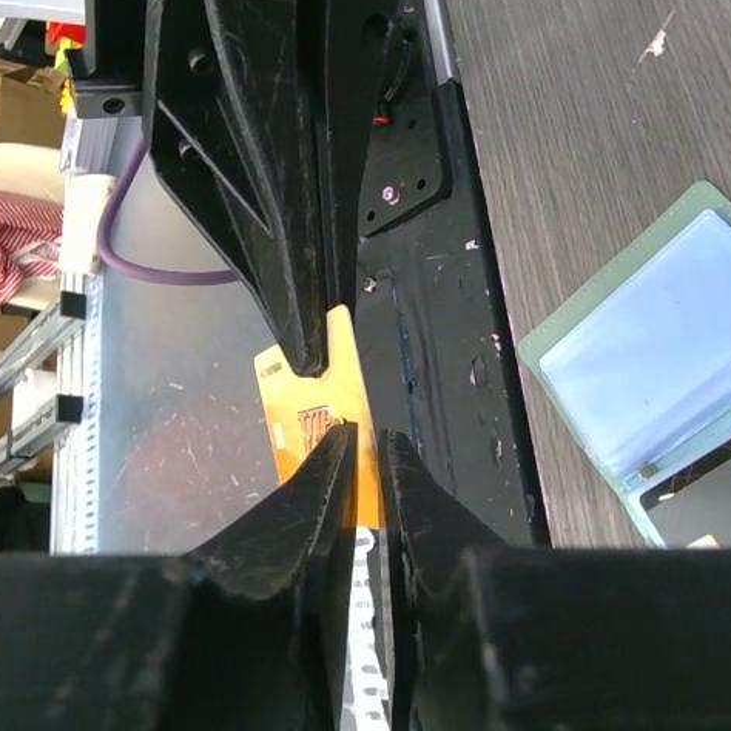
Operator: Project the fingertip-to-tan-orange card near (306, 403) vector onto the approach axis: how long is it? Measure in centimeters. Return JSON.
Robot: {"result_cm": 2.6}
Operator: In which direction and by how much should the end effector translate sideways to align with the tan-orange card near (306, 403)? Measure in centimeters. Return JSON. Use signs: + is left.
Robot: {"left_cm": 1.6}
